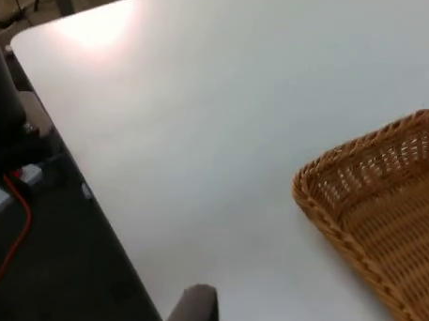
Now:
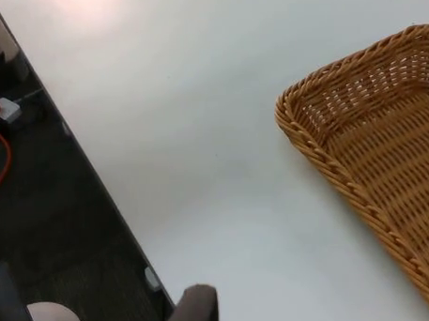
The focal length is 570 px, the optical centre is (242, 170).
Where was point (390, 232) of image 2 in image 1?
[404, 309]
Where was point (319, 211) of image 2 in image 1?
[334, 285]
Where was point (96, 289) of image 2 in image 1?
out of view
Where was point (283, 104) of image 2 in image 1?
[300, 181]
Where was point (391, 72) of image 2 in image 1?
[403, 152]
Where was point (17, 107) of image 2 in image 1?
[38, 170]
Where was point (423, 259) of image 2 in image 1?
out of view
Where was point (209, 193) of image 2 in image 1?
[228, 265]
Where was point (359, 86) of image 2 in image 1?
[372, 165]
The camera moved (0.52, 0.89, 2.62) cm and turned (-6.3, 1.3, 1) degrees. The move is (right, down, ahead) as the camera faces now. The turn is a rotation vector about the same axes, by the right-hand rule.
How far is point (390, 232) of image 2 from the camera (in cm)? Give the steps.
Same point in image 1: (404, 309)
Lens distortion: small
Corrected for the turn = (404, 309) rotated by (6.3, -1.3, -1) degrees = (389, 241)
Shift in y = 241 - 232 = 9 px, too small to triangulate
Estimated depth ~ 39.3 cm
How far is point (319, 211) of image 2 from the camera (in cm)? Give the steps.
Same point in image 1: (334, 285)
Lens distortion: small
Corrected for the turn = (334, 285) rotated by (6.3, -1.3, -1) degrees = (321, 219)
Shift in y = 219 - 211 = 8 px, too small to triangulate
Estimated depth ~ 48.4 cm
